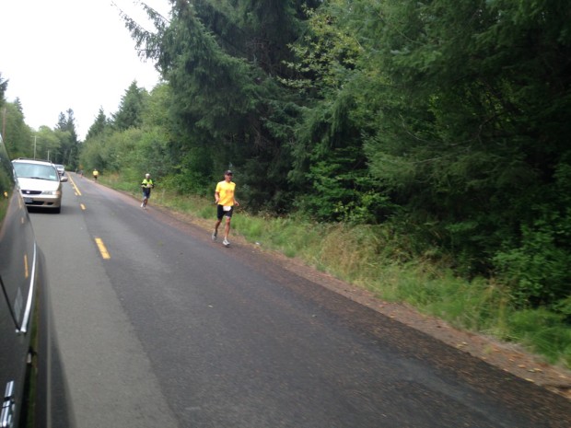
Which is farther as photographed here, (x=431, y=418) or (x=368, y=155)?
(x=368, y=155)

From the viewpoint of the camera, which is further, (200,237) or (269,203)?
(269,203)

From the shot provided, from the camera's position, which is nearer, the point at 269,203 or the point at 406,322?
the point at 406,322

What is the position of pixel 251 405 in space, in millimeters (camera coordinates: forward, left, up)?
(3629, 263, -1496)

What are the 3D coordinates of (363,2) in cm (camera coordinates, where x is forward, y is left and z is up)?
(834, -140, 380)

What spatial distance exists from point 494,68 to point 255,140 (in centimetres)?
1161

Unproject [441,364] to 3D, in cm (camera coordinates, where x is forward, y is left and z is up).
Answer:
(480, -161, -155)

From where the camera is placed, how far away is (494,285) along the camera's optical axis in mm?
7352

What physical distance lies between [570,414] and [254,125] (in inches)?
604

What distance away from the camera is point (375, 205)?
13.0m

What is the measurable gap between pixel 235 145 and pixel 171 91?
3.79 meters

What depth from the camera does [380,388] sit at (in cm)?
407

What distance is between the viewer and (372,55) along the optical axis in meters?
8.49

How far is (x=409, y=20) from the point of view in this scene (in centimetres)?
760

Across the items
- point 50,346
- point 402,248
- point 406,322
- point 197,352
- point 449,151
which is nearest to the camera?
point 50,346

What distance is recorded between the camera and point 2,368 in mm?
1683

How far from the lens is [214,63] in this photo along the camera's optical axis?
603 inches

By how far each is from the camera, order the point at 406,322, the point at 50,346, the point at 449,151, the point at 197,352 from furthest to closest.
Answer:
the point at 449,151, the point at 406,322, the point at 197,352, the point at 50,346

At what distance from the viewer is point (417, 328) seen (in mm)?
6191

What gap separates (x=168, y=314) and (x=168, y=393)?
2.15m

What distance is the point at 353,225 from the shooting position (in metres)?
12.7

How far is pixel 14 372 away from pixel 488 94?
876 centimetres

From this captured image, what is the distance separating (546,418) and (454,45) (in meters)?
5.29
